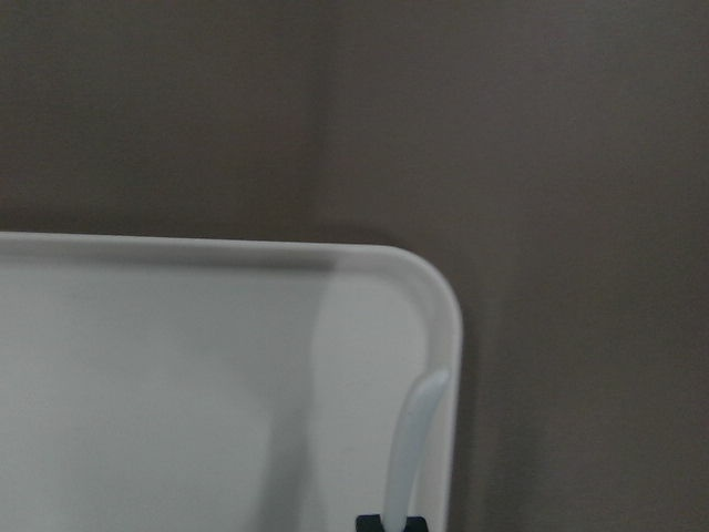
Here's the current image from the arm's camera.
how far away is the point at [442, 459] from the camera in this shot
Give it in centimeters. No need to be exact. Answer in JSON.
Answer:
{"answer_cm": 19}
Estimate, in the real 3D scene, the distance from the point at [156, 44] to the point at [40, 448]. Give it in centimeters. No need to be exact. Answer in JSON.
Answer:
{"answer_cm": 15}
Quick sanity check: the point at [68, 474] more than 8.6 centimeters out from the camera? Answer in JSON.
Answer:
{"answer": true}
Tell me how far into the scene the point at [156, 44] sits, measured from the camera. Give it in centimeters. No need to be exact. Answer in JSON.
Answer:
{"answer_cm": 18}
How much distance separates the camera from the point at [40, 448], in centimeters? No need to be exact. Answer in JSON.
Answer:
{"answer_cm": 19}
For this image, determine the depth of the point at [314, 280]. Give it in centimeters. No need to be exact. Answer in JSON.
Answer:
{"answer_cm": 19}
